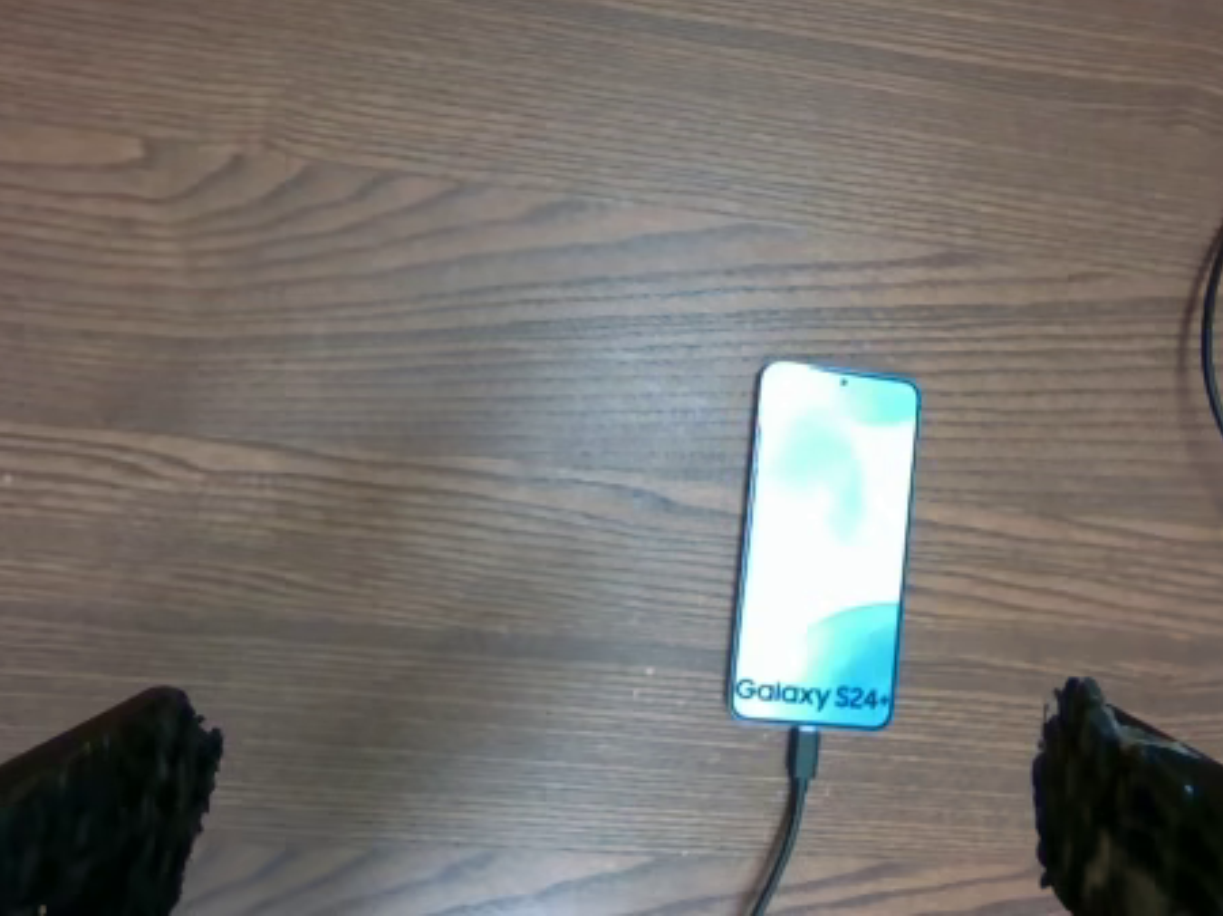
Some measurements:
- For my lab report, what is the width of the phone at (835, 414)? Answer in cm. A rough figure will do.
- ~7 cm
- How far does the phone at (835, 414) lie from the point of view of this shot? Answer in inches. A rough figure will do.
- ~16 in
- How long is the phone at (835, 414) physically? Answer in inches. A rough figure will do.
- ~6 in
